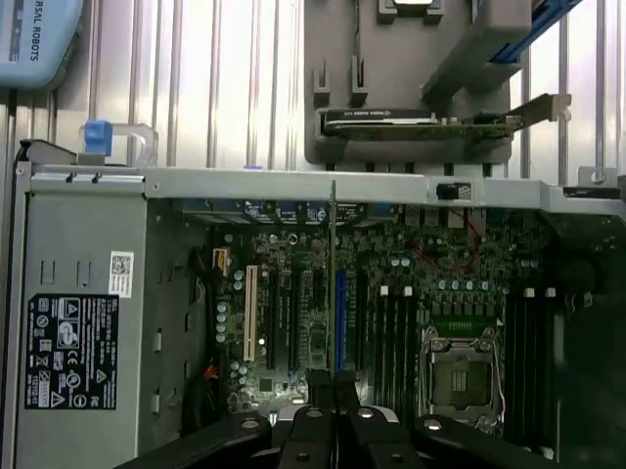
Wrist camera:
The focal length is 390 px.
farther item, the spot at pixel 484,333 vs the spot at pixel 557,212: the spot at pixel 484,333
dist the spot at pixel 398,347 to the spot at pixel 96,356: 253 mm
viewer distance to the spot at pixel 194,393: 294 mm
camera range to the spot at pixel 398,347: 361 mm
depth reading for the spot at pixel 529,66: 395 mm
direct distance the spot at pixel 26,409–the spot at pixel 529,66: 506 mm
